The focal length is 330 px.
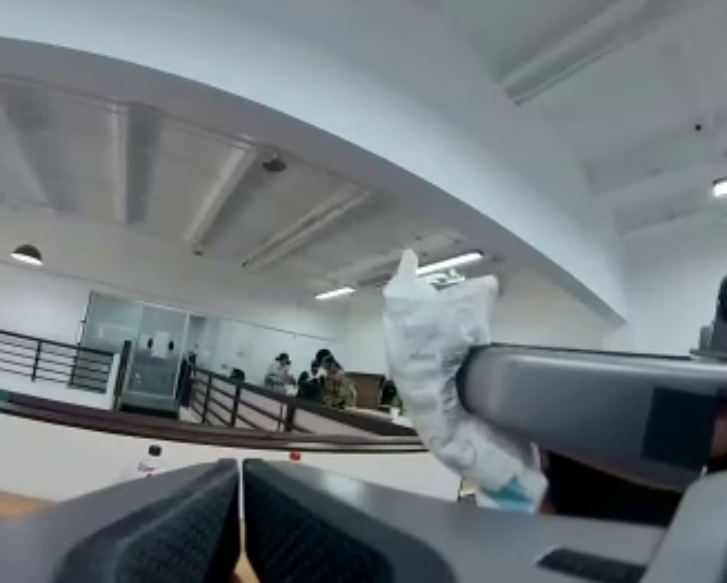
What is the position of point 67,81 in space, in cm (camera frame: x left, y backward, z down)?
(102.2, -80.6, -84.1)

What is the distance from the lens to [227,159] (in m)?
3.650

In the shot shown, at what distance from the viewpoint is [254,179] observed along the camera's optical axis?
391.3cm

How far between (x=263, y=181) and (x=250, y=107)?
3052 millimetres

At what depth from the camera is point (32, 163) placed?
2.916 meters

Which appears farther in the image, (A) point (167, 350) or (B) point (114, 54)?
(A) point (167, 350)

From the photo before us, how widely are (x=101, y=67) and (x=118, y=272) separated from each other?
16.583 ft

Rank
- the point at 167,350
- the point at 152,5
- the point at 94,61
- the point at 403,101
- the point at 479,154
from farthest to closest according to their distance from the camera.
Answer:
the point at 167,350 > the point at 479,154 > the point at 403,101 > the point at 152,5 > the point at 94,61

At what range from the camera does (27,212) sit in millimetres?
3660

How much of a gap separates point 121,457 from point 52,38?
4.588ft

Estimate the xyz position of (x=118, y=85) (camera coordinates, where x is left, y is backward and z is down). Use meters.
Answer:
(0.825, -0.895, -0.795)

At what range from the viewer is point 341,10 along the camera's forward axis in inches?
61.86

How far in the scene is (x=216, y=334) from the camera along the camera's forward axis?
5.383m

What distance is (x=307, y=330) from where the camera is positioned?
6.465 metres

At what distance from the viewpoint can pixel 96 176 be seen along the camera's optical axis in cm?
352.7

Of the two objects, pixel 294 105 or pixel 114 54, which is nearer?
pixel 114 54

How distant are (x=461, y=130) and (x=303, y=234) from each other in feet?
10.601

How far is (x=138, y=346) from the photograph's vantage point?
16.161 feet

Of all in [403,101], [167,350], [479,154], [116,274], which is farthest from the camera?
[167,350]

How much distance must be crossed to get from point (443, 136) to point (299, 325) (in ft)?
16.575

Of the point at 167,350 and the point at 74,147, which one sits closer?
the point at 74,147

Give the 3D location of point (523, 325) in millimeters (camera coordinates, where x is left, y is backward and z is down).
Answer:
(-2335, -5051, 475)

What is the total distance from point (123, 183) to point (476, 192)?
4.446m
